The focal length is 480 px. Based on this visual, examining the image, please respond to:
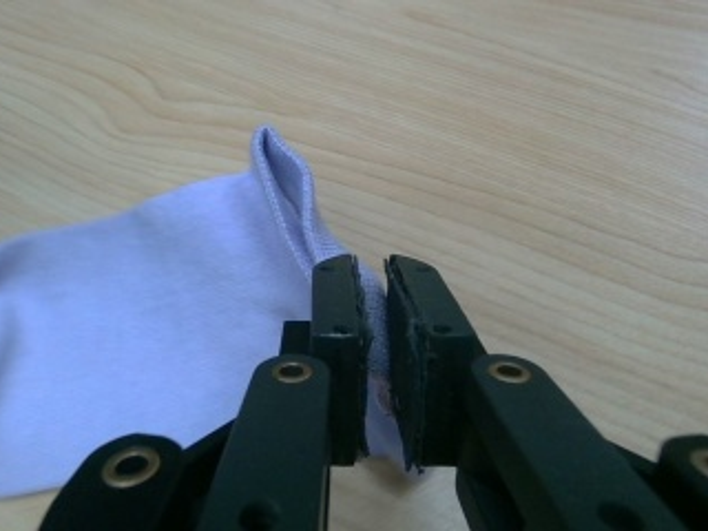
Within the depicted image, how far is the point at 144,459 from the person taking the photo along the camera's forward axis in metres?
0.057

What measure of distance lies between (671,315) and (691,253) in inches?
1.04

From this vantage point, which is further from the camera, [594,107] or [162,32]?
[162,32]

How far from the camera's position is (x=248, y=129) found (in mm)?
197

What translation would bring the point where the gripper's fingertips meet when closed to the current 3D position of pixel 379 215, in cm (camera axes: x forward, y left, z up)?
(5.9, -0.6, 2.4)

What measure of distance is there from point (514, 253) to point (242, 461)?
0.425 feet

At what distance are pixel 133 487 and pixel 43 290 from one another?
0.125 metres

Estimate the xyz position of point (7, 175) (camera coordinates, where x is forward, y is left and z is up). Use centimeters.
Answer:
(18.5, 14.0, 3.6)

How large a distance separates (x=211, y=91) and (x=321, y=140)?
61 millimetres

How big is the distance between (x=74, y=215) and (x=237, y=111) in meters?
0.078

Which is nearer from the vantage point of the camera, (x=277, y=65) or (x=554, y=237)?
(x=554, y=237)

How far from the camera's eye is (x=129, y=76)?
21.8 centimetres

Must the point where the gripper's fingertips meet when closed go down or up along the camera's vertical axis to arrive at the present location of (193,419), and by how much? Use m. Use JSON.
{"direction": "down", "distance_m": 0.031}

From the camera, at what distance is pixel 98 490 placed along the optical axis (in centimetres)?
5.2

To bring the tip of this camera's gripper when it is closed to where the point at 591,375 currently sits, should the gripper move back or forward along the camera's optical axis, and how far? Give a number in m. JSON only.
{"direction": "forward", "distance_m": 0.027}

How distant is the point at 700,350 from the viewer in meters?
0.143

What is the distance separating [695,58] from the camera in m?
0.216

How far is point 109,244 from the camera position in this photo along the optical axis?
0.158 m

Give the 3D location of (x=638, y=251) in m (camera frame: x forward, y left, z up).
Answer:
(0.162, -0.093, 0.005)

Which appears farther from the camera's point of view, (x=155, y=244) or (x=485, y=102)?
(x=485, y=102)

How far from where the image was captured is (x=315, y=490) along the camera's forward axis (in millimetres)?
49

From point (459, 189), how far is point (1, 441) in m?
0.164

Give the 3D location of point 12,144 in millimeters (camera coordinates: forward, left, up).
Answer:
(195, 145, 51)

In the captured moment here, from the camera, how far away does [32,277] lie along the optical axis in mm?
153

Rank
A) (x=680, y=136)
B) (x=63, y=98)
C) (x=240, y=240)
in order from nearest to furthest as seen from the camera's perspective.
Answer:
(x=240, y=240) → (x=680, y=136) → (x=63, y=98)

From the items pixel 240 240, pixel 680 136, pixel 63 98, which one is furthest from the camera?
pixel 63 98

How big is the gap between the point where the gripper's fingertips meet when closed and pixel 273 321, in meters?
0.033
